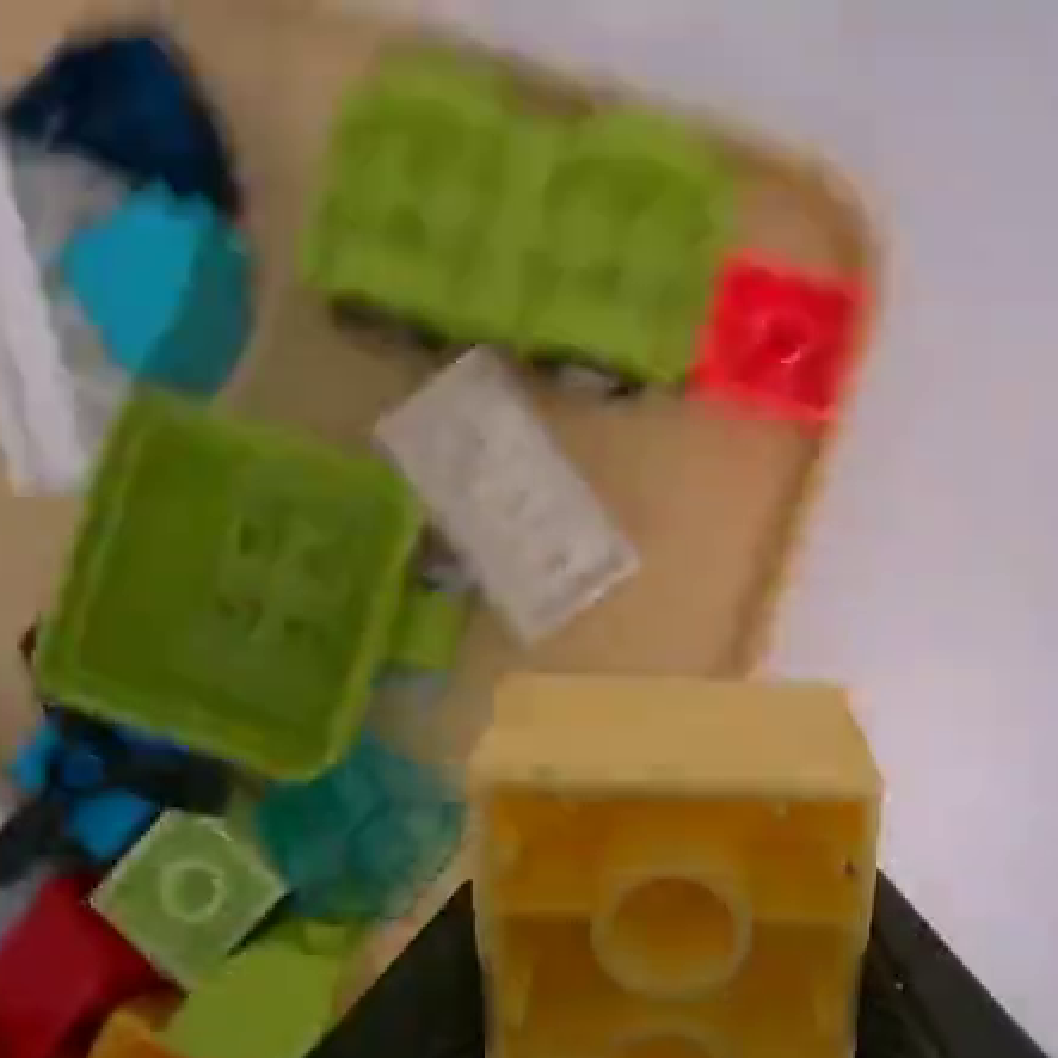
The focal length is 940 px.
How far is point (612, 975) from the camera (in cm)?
7.4
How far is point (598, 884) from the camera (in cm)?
7.3
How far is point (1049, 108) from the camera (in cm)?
23.4
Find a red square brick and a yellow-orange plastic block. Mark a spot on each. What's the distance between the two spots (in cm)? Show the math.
Red square brick: pixel (782, 340), depth ≈ 21.0 cm
Yellow-orange plastic block: pixel (672, 899), depth ≈ 7.5 cm
Gap in the image plane ≈ 8.4 cm
Depth gap = 21.0 − 7.5 = 13.5 cm
Straight-line distance = √(gap in the image plane² + depth gap²) = √(8.4² + 13.5²) = 15.9 cm
